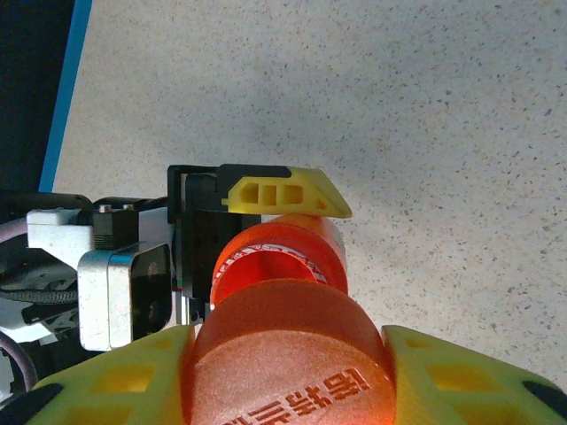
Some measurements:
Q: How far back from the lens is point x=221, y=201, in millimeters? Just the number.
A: 184
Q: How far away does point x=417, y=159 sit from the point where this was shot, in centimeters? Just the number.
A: 30.1
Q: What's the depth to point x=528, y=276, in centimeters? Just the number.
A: 25.9
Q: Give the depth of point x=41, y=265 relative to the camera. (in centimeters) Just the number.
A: 18.2
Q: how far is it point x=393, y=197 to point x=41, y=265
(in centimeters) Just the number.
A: 26.5
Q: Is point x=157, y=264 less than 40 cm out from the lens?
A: yes
